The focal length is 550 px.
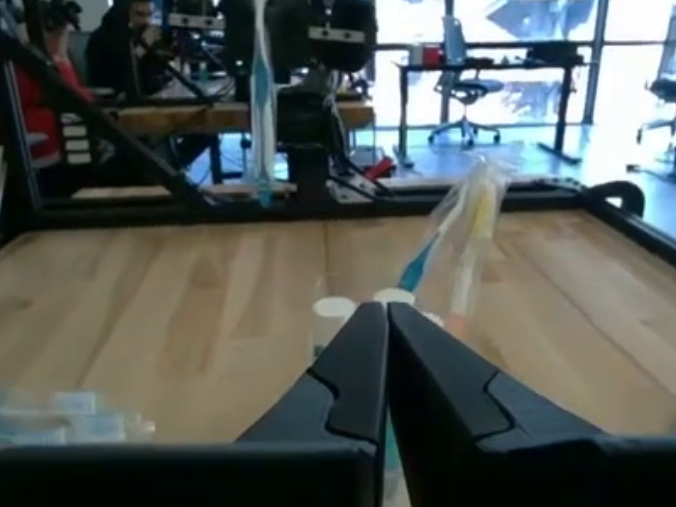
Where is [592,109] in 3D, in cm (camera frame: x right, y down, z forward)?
(201.2, -114.3, 428.3)

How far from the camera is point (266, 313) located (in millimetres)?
480

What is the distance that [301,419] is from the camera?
6.3 centimetres

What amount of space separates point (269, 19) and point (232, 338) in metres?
0.256

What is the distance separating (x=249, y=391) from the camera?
0.380 meters

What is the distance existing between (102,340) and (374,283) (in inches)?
9.63

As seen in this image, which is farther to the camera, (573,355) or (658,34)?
(658,34)

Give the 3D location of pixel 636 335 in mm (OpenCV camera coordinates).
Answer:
(238, 65, 436)

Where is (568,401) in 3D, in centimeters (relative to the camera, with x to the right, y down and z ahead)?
(15.3, 9.8, 36.5)

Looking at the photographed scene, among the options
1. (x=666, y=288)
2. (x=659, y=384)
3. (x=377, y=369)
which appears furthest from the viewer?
(x=666, y=288)

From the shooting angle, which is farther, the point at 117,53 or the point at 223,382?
the point at 117,53

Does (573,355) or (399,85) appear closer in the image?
(573,355)

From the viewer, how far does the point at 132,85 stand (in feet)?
5.977

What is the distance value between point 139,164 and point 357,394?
2.158 feet

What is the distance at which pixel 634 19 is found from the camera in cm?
409.2

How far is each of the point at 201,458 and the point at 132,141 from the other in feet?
2.250

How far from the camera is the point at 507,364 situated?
404mm

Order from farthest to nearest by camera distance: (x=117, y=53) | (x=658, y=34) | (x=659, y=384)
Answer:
(x=658, y=34)
(x=117, y=53)
(x=659, y=384)

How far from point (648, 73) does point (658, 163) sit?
3.162ft

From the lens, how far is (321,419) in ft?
0.205

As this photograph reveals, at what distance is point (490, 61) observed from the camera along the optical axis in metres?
4.109

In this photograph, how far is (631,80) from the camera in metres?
4.219

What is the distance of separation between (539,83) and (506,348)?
4.279 metres
